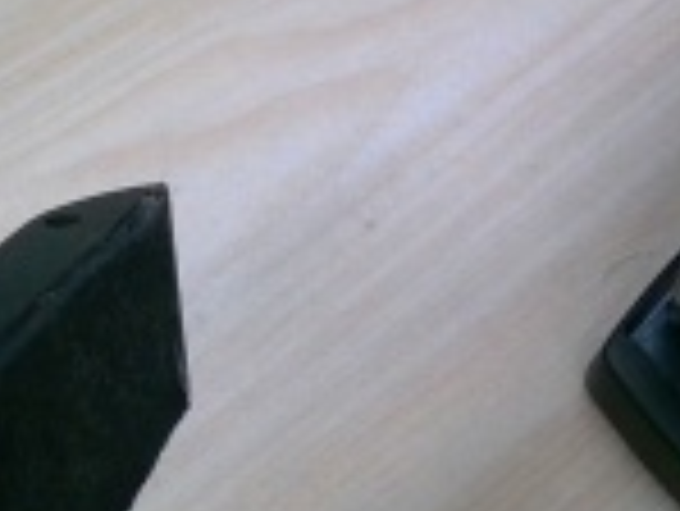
Along the camera's viewing axis, point (403, 2) is 211 millimeters out.
Point (34, 111) is farther from the camera than point (134, 276) by 110 millimeters.
Point (93, 248) and point (403, 2) sit about 133 millimeters from each other.
Point (591, 244) is farther from the camera than point (93, 248) by 93 millimeters.
From where the picture was taken, point (408, 344) is about 183 millimeters away.
